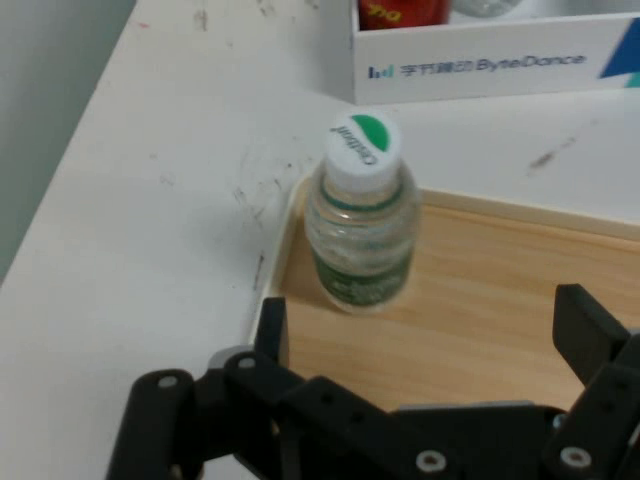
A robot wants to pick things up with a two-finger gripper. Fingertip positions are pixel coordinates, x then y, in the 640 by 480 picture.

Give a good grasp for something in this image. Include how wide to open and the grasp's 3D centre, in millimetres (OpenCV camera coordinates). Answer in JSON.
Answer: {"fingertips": [[294, 195], [427, 190]], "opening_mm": 58, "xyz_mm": [17, -20, 266]}

